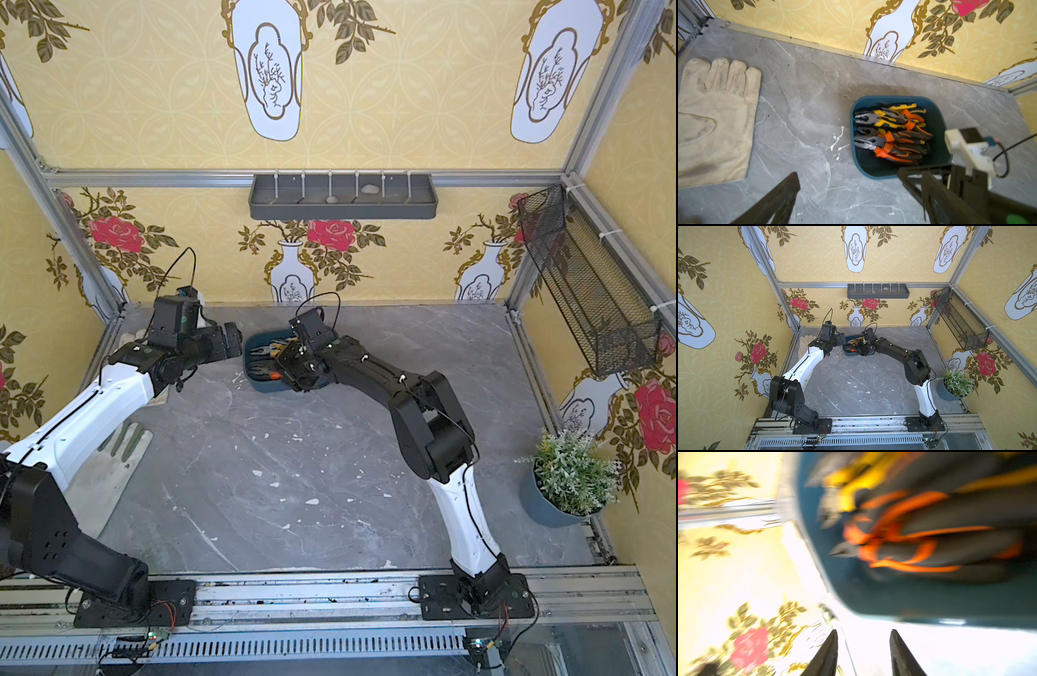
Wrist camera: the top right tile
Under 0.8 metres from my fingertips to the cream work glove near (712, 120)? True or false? True.
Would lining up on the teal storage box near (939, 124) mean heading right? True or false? True.
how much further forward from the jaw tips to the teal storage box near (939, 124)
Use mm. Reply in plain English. Along the gripper's pointing direction, the teal storage box near (939, 124) lies ahead of the fingertips by 195 millimetres.
